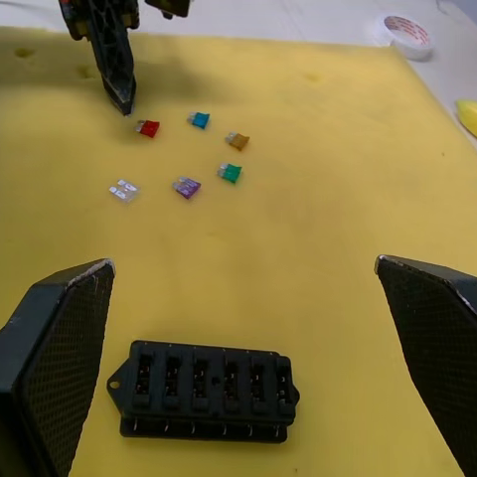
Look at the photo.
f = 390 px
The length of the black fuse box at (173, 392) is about 0.103m.
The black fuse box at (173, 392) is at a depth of 0.202m.
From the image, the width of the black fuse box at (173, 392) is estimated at 0.047m.
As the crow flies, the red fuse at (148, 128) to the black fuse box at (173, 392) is 0.217m.
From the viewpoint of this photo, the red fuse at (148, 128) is 0.329m away.
